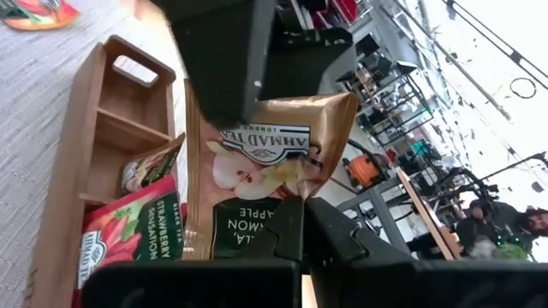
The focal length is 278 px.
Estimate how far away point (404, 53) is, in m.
4.913
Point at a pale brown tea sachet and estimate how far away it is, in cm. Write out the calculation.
Location: (266, 162)
Edges: (188, 169), (332, 171)
Size in the image = sqrt((332 - 188)^2 + (171 - 169)^2) = 144 px
True size: about 5.6 cm
Distance from the camera = focal length * true size / size in the image = 278 * 5.6 / 144 = 10.8 cm
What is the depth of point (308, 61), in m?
0.145
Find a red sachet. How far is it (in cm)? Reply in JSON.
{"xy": [128, 231], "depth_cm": 16.1}
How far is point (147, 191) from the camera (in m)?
0.174
